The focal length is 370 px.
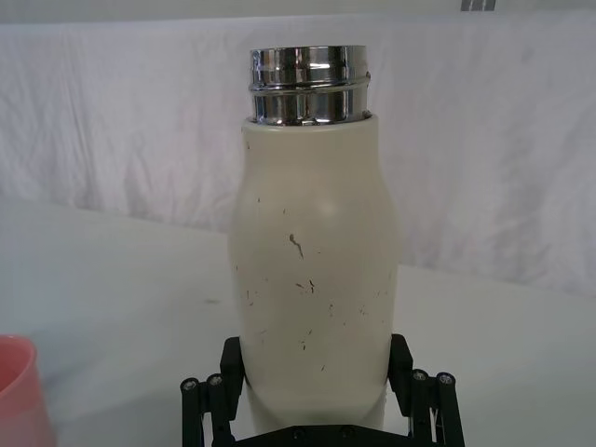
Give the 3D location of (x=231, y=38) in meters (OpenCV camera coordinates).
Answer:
(-0.101, -0.276, 0.527)

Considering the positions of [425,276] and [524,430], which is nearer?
[524,430]

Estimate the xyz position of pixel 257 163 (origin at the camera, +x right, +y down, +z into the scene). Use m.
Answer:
(-0.014, -0.022, 0.120)

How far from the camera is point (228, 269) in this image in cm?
48.6

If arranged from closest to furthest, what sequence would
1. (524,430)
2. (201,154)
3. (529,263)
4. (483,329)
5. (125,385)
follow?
1. (524,430)
2. (125,385)
3. (483,329)
4. (529,263)
5. (201,154)

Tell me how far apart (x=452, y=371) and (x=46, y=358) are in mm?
373

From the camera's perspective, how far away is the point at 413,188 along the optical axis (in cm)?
51.6

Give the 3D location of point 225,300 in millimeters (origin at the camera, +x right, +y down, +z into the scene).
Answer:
(-87, 82, 424)

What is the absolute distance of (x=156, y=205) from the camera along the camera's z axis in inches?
27.38

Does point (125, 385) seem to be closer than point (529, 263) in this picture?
Yes

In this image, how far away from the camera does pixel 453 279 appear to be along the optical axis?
1.538 feet

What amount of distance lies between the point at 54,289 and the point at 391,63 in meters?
0.505

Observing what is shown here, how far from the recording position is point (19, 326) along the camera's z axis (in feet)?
1.243

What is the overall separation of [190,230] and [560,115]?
21.05 inches

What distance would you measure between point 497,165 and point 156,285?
459 millimetres

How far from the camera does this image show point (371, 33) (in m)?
0.464

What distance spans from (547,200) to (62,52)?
2.633 ft

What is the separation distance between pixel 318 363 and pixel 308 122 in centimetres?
8.7

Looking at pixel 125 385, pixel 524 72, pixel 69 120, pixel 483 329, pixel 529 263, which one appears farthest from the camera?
pixel 69 120

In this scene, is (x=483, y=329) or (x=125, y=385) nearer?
(x=125, y=385)

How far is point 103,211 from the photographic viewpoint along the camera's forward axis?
74.3 centimetres

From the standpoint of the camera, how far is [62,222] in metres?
0.627

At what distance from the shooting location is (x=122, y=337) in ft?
1.196
